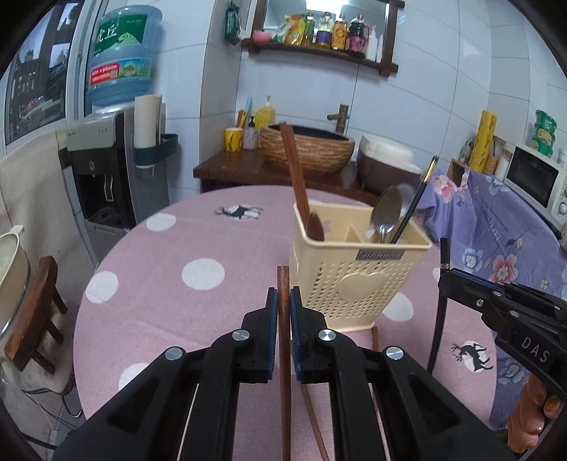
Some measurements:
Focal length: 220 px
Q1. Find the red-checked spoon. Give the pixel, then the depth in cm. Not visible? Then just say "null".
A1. null

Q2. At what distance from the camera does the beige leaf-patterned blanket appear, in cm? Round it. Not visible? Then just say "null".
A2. null

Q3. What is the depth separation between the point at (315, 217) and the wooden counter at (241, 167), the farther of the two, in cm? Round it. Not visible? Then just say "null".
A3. 59 centimetres

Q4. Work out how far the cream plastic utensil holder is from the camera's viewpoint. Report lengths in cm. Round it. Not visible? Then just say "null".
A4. 20 centimetres

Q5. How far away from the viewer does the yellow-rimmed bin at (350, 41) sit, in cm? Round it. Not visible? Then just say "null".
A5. null

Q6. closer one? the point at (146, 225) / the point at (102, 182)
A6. the point at (146, 225)

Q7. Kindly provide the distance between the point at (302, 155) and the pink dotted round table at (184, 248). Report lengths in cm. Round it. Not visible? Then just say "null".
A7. 50 centimetres

